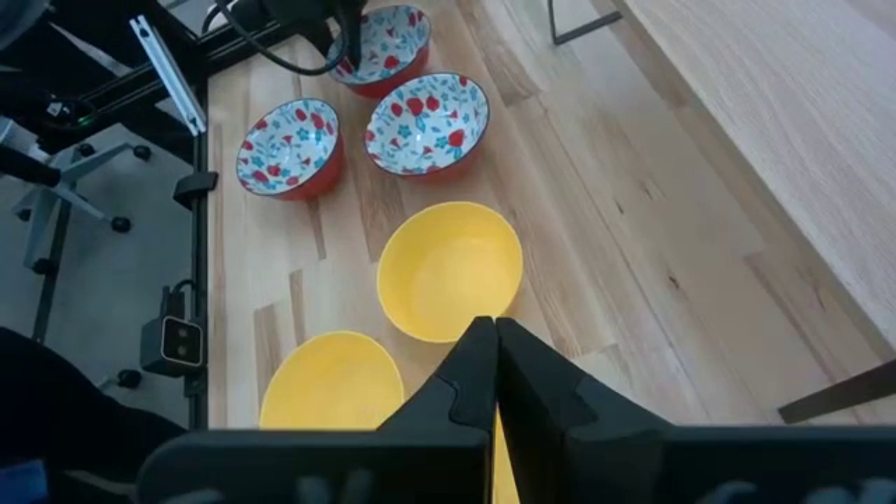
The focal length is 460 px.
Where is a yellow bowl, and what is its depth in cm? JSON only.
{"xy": [450, 273], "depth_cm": 40.2}
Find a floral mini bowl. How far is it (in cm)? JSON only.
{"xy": [290, 156], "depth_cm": 50.9}
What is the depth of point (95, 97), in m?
0.675
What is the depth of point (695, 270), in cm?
34.5
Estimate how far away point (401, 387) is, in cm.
33.5
